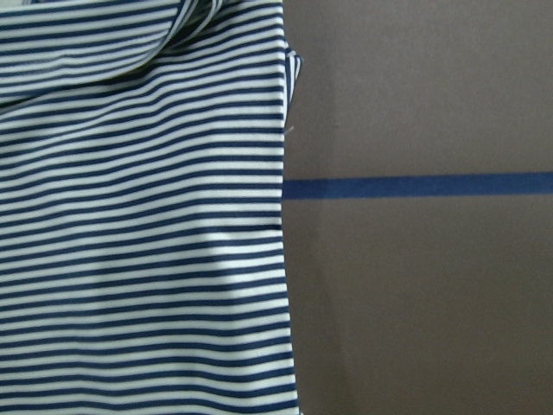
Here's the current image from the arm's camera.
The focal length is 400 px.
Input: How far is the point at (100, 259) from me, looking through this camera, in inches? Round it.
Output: 8 inches or so.
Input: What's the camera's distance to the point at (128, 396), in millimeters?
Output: About 195 millimeters from the camera.
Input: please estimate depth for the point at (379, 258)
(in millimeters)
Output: The depth is 190 millimeters.
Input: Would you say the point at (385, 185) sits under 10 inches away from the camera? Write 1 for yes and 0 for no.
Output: 1
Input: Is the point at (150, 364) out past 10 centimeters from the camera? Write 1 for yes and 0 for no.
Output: 1
